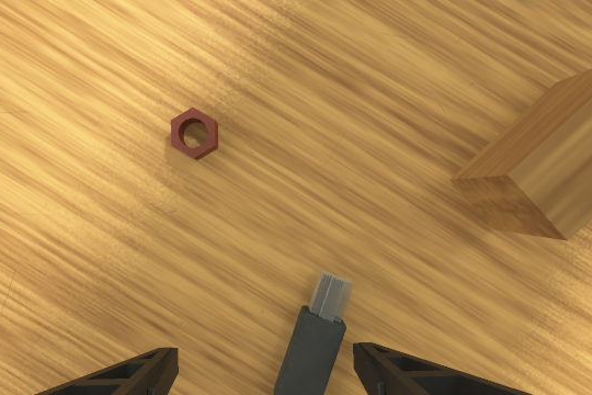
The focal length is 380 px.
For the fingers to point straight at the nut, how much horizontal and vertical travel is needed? 31 millimetres to the left / 84 millimetres up
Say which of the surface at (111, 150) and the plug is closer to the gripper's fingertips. The plug
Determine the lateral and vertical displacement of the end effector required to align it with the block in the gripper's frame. 82 millimetres to the right / 68 millimetres up
